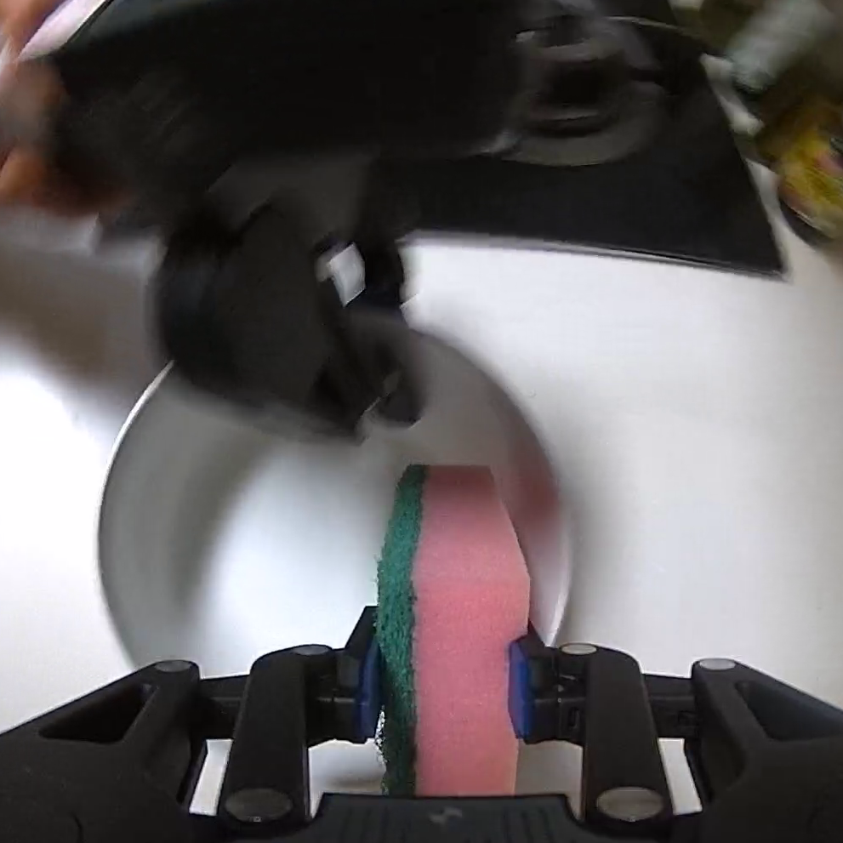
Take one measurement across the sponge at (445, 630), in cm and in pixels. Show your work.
True size ≈ 2.8 cm
Edges: (377, 630), (525, 630)
Size in pixels = 525 − 377 = 148 px
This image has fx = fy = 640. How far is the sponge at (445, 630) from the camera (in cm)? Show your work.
Depth = focal length × true size ÷ size in pixels = 640 × 2.8 ÷ 148 = 12.1 cm
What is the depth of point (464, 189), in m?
0.28
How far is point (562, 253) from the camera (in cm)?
29.2
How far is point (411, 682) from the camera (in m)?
0.11
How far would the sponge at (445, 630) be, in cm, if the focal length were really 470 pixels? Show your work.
Depth = focal length × true size ÷ size in pixels = 470 × 2.8 ÷ 148 = 8.9 cm
